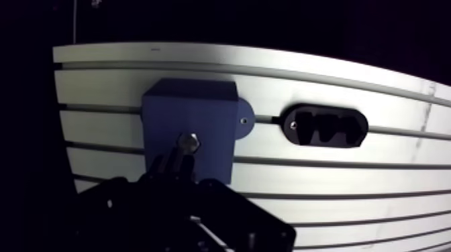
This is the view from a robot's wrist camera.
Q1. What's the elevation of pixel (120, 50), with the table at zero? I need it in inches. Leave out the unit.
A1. 0.0

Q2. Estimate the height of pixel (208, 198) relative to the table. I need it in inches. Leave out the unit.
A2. 6.2

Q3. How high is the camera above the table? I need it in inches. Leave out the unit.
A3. 10.0

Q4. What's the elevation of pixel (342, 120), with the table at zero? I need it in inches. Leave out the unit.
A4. 0.7

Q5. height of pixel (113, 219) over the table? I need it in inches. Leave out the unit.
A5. 7.2

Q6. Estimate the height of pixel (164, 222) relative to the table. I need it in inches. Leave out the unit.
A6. 7.1

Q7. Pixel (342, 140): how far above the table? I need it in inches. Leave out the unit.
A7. 1.5

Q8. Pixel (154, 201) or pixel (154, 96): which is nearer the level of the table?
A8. pixel (154, 96)

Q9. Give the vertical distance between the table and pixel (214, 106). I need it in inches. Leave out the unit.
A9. 2.8

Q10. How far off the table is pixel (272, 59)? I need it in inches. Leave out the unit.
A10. 0.0

